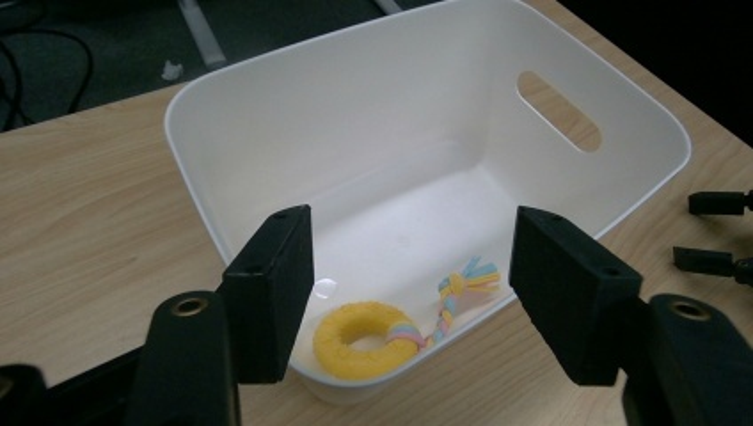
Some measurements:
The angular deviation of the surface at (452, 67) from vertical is 7 degrees.
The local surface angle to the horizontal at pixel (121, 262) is 0 degrees.
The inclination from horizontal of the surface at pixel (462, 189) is 2 degrees.
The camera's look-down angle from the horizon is 58 degrees.
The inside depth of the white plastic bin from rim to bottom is 144 millimetres.
